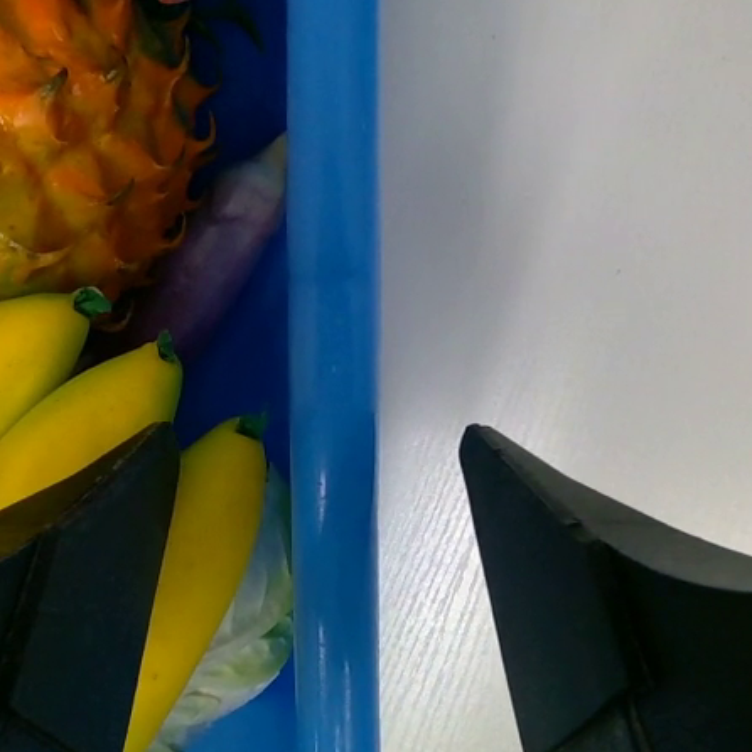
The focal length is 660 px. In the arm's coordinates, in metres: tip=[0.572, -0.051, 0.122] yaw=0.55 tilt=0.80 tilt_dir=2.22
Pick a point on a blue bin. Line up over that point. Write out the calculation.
Blue bin: pixel (324, 316)
Going straight down, the gripper lands at: (324, 445)
Gap right in the picture ≈ 0.003 m
Gap up in the picture ≈ 0.029 m
Picture right, in the arm's axes = (cos(yaw), sin(yaw)) = (cos(0.55), sin(0.55)) = (0.853, 0.523)
Picture up, in the arm's axes = (-sin(yaw), cos(yaw)) = (-0.523, 0.853)
Move = gap right × picture right + gap up × picture up = 0.003 × (0.853, 0.523) + 0.029 × (-0.523, 0.853) = (-0.013, 0.026) m
New position = tip + move = (0.572, -0.051) + (-0.013, 0.026) = (0.559, -0.025) m
Length of the move = √((-0.013)² + 0.026²) = 0.029 m
Lined up before the move (within 0.02 m)? 0.029 ≥ 0.02, so no
